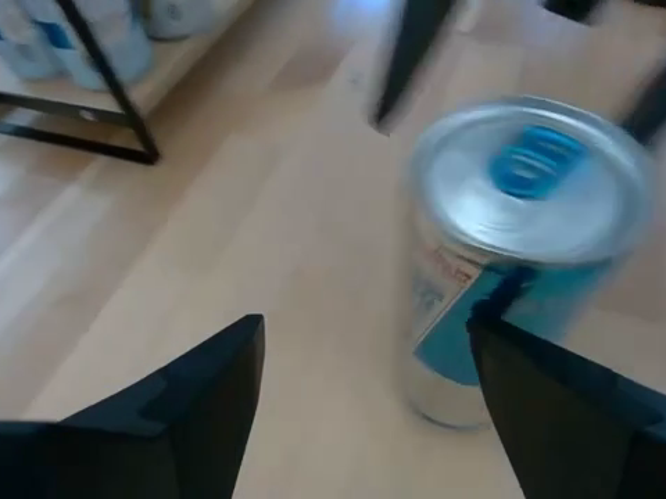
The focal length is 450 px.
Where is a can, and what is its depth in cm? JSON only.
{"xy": [525, 237], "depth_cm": 9.4}
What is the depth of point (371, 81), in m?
0.35
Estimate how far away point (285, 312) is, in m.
0.24
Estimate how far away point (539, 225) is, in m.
0.10
